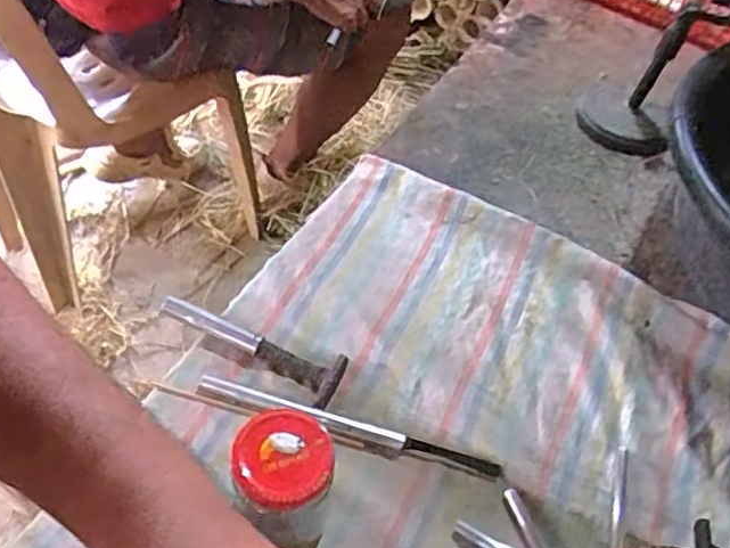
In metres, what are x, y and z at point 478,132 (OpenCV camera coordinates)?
(0.131, -0.164, 0.825)

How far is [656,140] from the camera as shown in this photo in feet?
2.505

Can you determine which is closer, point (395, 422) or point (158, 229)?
point (395, 422)

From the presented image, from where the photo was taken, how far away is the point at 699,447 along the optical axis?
57.0 cm

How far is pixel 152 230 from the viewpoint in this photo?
1.399 metres

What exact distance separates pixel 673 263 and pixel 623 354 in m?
0.156

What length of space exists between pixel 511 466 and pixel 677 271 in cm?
31.2

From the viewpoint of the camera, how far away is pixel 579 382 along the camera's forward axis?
60.1cm

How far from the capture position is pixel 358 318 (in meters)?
0.626

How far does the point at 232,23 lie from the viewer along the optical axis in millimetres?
1008

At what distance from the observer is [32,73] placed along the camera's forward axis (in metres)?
0.881

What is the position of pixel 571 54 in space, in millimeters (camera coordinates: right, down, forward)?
(267, -286, 938)

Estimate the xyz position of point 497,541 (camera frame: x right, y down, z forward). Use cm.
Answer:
(9.3, 19.0, 50.0)

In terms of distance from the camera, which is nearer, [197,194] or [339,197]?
[339,197]

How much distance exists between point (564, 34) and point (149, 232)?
0.859 m

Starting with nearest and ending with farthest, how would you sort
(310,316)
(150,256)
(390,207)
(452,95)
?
(310,316) < (390,207) < (452,95) < (150,256)

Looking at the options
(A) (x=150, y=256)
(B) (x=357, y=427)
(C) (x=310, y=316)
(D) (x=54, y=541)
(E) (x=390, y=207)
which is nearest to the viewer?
(D) (x=54, y=541)

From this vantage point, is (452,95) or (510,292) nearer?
(510,292)

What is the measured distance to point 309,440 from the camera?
0.445 m

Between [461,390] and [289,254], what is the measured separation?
212mm

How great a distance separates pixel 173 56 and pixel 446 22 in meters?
0.840

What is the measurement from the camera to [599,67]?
89.9 centimetres

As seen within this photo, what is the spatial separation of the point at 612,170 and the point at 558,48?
0.264m
